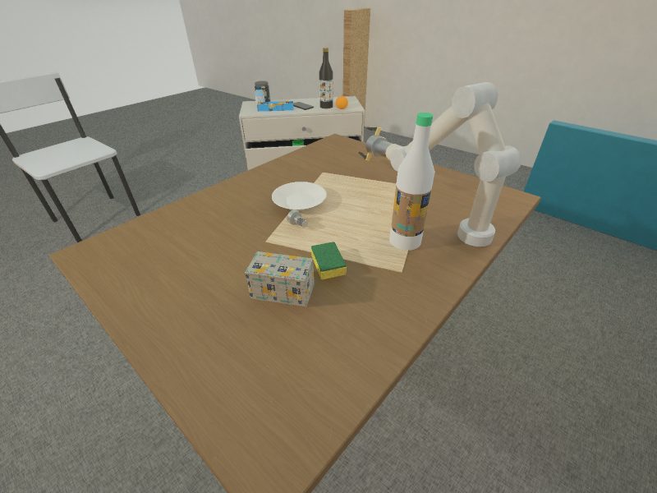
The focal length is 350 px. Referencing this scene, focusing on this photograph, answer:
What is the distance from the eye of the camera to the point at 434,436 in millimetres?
1223

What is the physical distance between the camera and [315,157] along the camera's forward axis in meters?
1.238

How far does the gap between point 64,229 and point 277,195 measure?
201.8 centimetres

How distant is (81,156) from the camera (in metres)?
2.038

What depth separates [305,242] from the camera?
2.764 ft

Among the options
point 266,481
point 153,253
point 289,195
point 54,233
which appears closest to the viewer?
point 266,481

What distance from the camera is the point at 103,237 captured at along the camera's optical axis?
871mm

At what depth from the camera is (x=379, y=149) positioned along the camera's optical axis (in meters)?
1.032

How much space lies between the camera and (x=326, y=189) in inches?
41.33

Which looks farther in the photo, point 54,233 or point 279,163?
point 54,233

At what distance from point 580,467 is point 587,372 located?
1.346 feet

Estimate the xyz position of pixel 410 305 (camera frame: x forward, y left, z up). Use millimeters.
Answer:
(683, -162, -116)

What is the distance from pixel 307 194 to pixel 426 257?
1.332 feet

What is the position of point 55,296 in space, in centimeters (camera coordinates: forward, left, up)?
(178.3, 140.9, -25.6)

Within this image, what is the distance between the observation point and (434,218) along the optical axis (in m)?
0.924

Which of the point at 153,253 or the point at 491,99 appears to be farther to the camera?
the point at 153,253

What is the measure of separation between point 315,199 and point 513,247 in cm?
155.9
